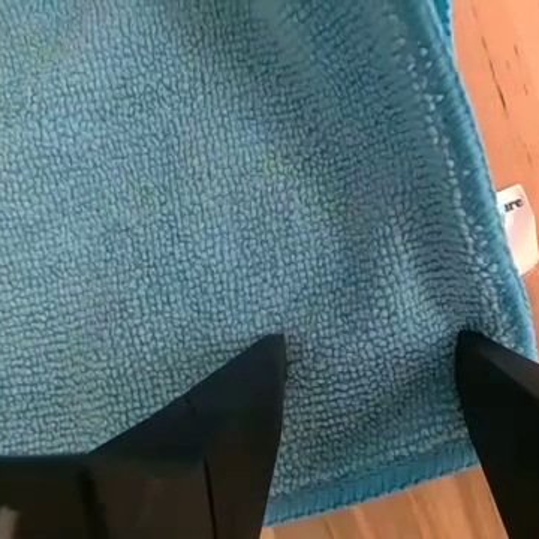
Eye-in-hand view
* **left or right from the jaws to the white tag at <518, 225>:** Right
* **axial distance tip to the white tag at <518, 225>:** 0.009 meters
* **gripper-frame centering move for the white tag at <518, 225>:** 0.031 meters right, then 0.027 meters up
